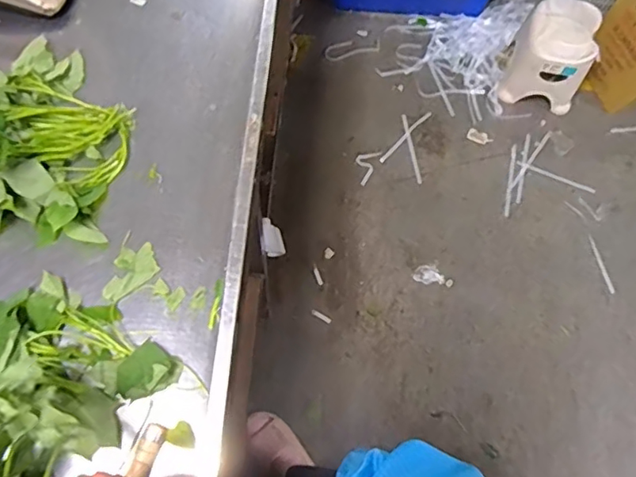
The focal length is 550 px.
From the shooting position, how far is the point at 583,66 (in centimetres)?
156.5

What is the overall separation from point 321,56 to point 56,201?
3.917ft

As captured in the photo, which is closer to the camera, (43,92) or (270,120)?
(43,92)

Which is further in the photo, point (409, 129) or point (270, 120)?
point (409, 129)

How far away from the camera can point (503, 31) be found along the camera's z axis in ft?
5.800

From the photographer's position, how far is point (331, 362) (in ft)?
4.726

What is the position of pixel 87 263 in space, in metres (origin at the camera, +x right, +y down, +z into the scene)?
(-0.313, 0.034, 0.731)

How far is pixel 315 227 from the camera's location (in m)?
1.558

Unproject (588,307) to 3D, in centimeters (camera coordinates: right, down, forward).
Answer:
(72.0, 18.5, 148.2)

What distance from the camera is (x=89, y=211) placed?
739mm

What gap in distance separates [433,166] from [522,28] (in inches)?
20.27

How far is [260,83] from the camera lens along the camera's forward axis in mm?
815

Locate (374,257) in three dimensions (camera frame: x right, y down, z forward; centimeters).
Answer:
(15.7, 5.5, 154.9)

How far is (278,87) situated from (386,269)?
1.926 feet

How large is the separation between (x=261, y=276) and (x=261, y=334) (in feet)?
1.368

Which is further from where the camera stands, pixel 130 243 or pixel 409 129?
pixel 409 129

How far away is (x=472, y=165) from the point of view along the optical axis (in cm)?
165.4

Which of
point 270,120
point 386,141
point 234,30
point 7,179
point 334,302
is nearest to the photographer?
point 7,179

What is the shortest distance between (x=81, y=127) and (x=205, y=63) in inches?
8.37

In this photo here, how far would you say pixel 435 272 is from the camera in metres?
1.530

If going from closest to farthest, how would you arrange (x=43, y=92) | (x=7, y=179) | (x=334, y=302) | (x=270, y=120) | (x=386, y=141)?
(x=7, y=179), (x=43, y=92), (x=270, y=120), (x=334, y=302), (x=386, y=141)

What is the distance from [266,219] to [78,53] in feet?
1.540

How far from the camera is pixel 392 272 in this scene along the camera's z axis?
1.534 meters
